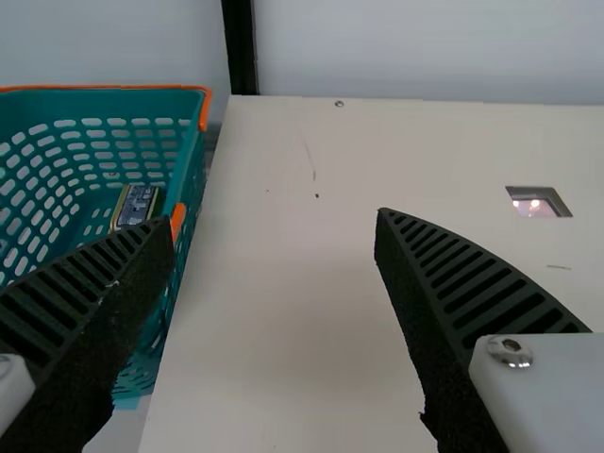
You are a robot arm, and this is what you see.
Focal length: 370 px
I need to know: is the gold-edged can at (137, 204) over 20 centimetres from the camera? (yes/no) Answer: yes
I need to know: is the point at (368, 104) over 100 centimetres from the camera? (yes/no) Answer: no
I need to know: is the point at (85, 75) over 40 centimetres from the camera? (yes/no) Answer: yes
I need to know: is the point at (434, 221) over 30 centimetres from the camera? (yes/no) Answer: yes
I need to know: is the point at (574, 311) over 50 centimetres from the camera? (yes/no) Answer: no
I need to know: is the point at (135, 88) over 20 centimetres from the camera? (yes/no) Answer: yes
